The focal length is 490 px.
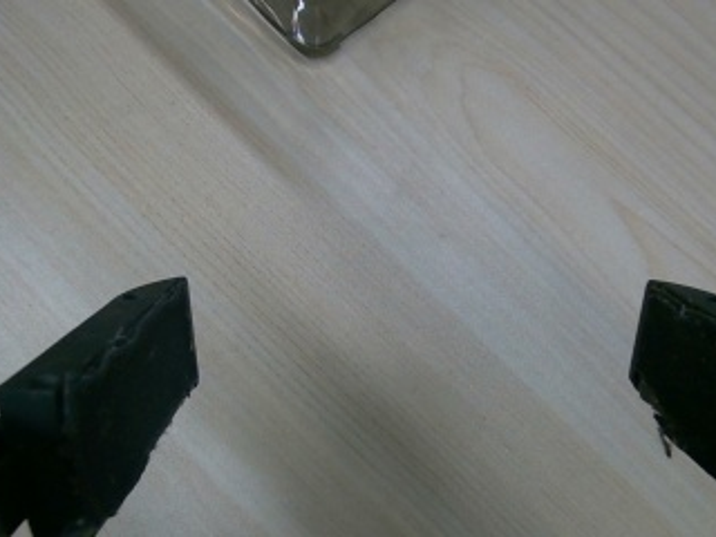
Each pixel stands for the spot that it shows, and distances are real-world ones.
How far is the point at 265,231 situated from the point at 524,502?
111 millimetres

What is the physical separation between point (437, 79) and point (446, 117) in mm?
15

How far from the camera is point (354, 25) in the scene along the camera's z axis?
0.548 feet

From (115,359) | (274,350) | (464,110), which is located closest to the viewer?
(115,359)

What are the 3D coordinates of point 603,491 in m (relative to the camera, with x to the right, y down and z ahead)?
(0.073, 0.067, 0.143)

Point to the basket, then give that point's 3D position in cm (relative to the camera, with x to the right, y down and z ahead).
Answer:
[316,23], at (-1.3, -8.0, 15.9)

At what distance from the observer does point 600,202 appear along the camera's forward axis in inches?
6.51

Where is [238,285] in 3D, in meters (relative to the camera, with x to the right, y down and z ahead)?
(-0.035, 0.005, 0.146)

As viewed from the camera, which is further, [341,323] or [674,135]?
[674,135]

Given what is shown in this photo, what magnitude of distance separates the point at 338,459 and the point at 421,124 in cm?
11.0

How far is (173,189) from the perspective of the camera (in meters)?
0.150

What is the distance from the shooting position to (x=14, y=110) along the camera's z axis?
0.494 ft

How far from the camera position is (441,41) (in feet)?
0.568

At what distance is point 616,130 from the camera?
0.173 metres

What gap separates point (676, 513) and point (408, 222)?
0.121 metres

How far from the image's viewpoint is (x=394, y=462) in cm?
13.9

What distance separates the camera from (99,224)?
0.145m

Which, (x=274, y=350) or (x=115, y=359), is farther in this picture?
(x=274, y=350)
